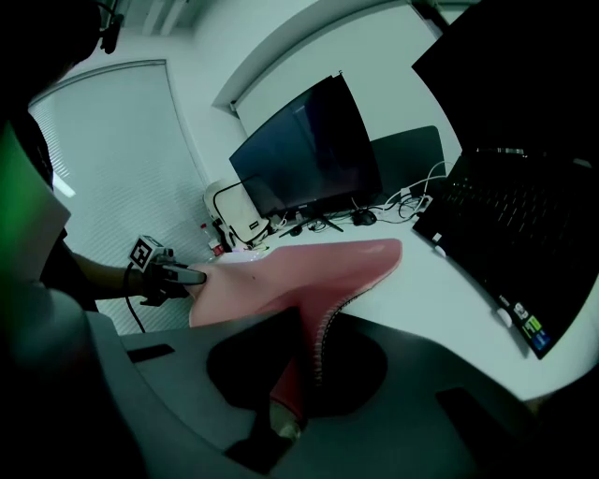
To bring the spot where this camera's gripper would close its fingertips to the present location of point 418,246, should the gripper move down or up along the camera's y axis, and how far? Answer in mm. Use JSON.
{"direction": "up", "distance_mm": 34}

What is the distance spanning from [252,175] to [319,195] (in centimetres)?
34.7

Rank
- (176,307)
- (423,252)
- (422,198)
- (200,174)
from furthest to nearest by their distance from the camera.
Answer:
1. (200,174)
2. (176,307)
3. (422,198)
4. (423,252)

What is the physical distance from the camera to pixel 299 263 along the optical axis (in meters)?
0.40

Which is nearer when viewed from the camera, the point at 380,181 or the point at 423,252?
the point at 423,252

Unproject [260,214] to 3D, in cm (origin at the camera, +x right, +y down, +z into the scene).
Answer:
(-22.7, -13.0, 76.1)

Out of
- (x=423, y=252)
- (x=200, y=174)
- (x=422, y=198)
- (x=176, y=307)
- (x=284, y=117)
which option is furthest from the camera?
(x=200, y=174)

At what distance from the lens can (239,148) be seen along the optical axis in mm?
558

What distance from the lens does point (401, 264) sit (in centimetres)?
24.8

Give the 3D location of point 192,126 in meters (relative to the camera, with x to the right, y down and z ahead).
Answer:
(-0.696, -0.710, 0.623)

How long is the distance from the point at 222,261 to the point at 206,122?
0.95 metres

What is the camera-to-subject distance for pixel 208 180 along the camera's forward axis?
73.6 centimetres

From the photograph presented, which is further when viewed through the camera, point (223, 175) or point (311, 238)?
point (223, 175)

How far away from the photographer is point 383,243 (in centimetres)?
31.4

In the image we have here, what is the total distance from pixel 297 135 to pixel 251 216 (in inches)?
18.23

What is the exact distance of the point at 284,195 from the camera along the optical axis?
1.950 feet

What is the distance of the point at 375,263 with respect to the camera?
26.5 centimetres

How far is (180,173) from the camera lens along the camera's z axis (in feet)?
2.01

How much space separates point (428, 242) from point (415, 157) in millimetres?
325

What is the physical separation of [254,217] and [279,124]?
1.523 ft

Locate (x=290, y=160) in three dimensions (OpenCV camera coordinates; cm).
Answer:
(-4.0, -28.4, 47.7)

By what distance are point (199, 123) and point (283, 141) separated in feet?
2.50

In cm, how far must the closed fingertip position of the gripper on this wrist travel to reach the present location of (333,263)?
23.7

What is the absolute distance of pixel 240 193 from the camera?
686 millimetres

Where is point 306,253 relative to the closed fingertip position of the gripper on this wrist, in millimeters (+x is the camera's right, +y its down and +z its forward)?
(22, -7, 327)

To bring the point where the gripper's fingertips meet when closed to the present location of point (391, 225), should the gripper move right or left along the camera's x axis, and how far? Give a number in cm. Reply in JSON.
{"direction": "right", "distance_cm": 27.5}

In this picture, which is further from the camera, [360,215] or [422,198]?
[360,215]
